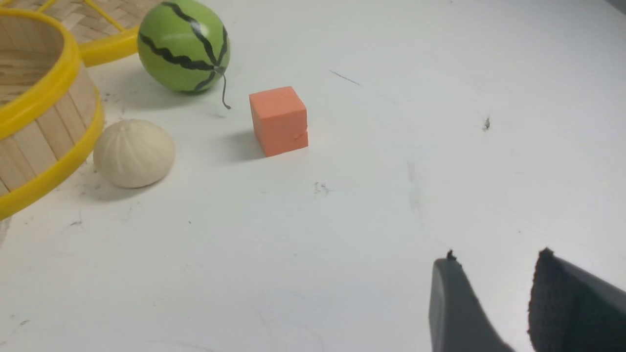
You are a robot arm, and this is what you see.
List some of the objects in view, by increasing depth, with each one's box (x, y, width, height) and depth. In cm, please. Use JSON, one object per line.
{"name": "toy steamed bun", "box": [93, 120, 82, 68], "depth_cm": 29.0}
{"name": "bamboo steamer basket", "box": [0, 8, 104, 212], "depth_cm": 29.7}
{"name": "orange block", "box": [249, 87, 59, 69], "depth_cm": 31.7}
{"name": "green toy watermelon", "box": [137, 0, 93, 109], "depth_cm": 35.7}
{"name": "bamboo steamer basket", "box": [0, 0, 162, 67], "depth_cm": 45.2}

